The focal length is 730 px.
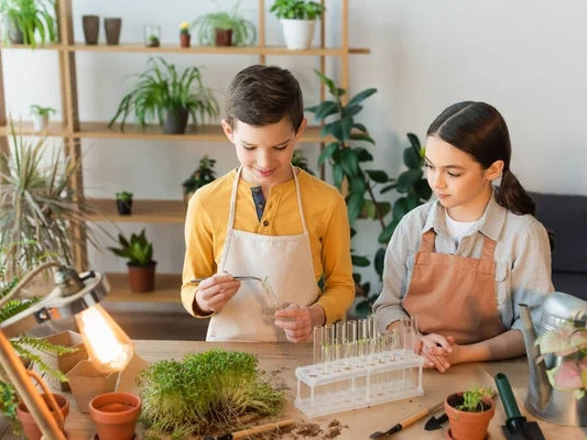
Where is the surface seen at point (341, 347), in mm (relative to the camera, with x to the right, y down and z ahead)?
(110, 289, 1649)

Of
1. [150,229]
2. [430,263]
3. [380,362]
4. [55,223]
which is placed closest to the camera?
[380,362]

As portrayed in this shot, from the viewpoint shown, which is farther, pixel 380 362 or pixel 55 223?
pixel 55 223

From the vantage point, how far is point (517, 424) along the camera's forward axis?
1504 millimetres

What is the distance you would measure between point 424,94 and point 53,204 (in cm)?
203

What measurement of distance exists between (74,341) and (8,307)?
0.27 m

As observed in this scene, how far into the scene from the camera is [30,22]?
364 centimetres

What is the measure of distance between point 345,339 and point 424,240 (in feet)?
1.82

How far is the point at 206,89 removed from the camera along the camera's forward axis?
13.1 ft

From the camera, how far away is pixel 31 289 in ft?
10.8

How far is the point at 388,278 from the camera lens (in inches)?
83.1

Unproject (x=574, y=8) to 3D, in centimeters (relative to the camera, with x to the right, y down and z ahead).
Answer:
(148, -112, 381)

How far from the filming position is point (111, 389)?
5.41 feet

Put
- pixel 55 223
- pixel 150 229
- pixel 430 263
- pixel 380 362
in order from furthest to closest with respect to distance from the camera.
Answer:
pixel 150 229, pixel 55 223, pixel 430 263, pixel 380 362

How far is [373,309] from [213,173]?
2033 mm

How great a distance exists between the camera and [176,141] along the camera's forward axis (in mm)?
4113

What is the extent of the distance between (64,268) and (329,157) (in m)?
2.56

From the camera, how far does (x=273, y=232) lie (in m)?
2.12

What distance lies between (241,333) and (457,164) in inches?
30.8

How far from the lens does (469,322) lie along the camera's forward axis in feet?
6.72

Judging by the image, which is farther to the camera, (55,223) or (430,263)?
(55,223)

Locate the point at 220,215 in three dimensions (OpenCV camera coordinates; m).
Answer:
(-0.21, -0.01, 2.11)

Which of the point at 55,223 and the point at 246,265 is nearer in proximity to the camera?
the point at 246,265
